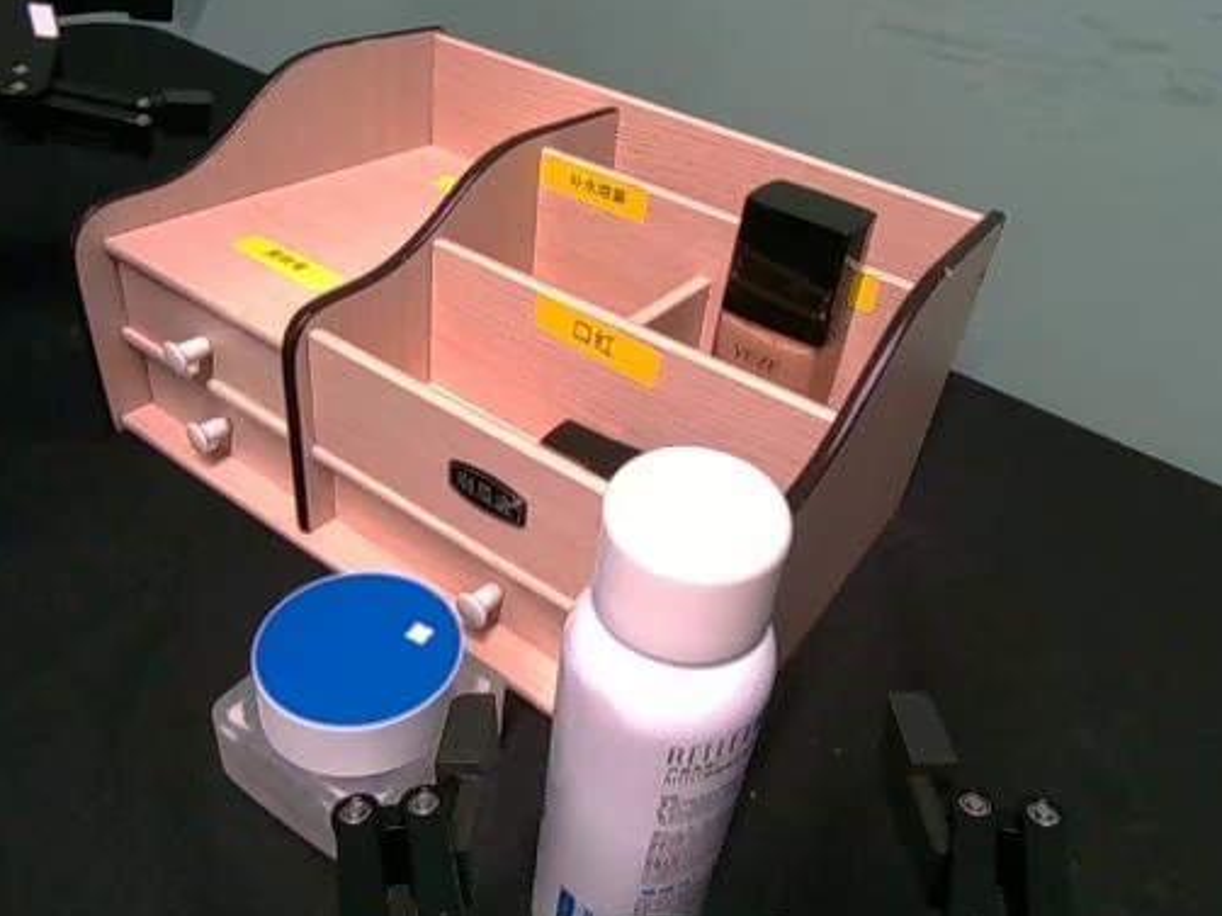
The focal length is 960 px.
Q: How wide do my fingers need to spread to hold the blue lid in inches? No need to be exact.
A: approximately 2 in
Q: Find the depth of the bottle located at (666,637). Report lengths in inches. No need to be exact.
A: approximately 7 in
